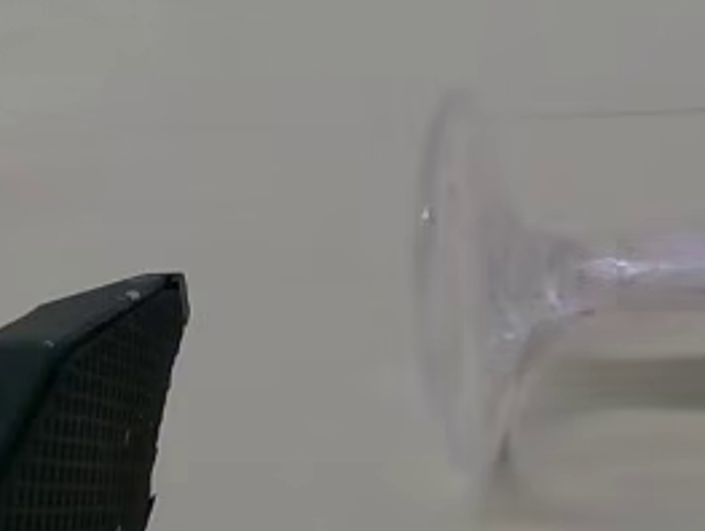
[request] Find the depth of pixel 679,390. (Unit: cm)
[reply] About 19.6 cm
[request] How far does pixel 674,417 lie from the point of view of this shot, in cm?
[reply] About 19.3 cm
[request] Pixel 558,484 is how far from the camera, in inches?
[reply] About 7.6 in
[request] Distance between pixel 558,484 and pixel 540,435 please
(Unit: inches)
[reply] About 0.5 in
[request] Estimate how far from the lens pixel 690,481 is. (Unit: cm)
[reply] About 18.3 cm
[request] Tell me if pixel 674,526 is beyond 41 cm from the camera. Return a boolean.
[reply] False
